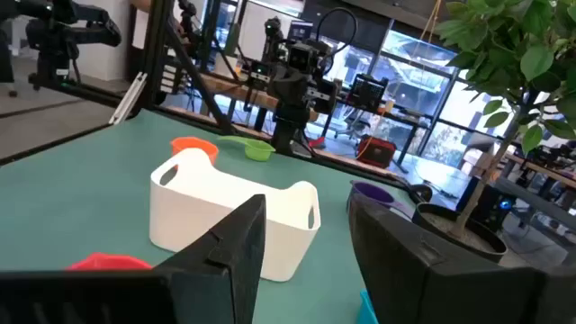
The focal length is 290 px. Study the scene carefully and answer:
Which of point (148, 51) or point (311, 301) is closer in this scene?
point (311, 301)

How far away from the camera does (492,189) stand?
113.80 inches

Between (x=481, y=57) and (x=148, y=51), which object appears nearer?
(x=481, y=57)

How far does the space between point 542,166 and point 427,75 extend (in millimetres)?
1660

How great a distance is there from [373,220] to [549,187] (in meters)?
3.626

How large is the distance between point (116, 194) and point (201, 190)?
12.4 centimetres

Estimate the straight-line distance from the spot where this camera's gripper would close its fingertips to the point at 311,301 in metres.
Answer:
0.280

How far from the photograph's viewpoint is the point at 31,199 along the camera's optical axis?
36.6 centimetres

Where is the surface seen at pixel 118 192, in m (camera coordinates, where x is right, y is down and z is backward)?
(-0.249, 0.045, -0.438)

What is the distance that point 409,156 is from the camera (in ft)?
13.142

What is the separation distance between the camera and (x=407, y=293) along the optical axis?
0.217 ft

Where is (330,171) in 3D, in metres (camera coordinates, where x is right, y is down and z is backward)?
(0.133, 0.027, -0.849)

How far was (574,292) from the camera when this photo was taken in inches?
1.41

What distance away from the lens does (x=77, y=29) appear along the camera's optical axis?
0.762m

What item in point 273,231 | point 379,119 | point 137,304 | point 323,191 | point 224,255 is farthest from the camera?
point 379,119

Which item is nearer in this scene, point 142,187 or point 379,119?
point 142,187

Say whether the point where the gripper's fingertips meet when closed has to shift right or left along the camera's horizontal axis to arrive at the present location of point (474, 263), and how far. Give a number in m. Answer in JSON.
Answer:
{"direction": "right", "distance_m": 0.028}

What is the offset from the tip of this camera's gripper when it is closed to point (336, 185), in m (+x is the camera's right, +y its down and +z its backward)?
(0.121, 0.042, -0.641)

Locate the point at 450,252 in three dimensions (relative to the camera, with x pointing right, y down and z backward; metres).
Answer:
(0.036, 0.020, -0.063)

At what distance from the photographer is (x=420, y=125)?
379.1 centimetres

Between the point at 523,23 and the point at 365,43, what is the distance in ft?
12.754

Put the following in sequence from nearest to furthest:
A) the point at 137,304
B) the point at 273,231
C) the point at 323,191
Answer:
the point at 137,304, the point at 273,231, the point at 323,191

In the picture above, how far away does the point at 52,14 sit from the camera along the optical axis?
70.2 centimetres

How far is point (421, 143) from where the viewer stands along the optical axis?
13.013 feet

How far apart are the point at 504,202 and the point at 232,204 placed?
133.36 inches

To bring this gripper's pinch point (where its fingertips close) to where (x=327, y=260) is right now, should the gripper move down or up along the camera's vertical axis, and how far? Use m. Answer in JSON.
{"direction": "down", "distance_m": 0.127}

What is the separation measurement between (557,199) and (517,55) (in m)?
3.249
